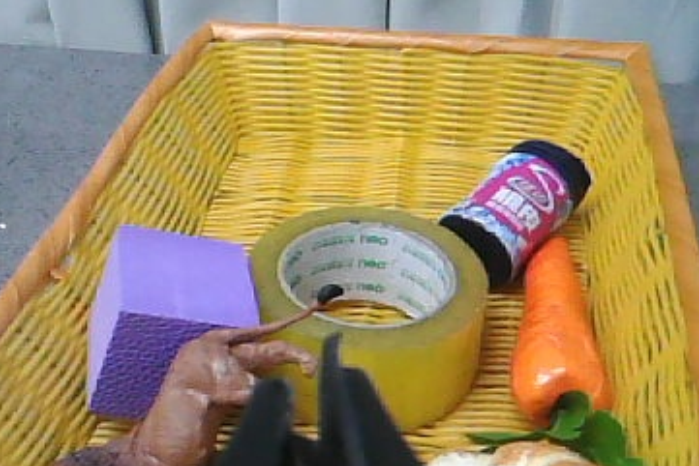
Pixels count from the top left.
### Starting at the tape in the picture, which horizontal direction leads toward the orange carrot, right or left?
Right

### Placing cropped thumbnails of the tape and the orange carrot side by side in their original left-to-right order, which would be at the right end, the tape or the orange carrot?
The orange carrot

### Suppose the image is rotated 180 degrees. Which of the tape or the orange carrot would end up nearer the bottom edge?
The tape

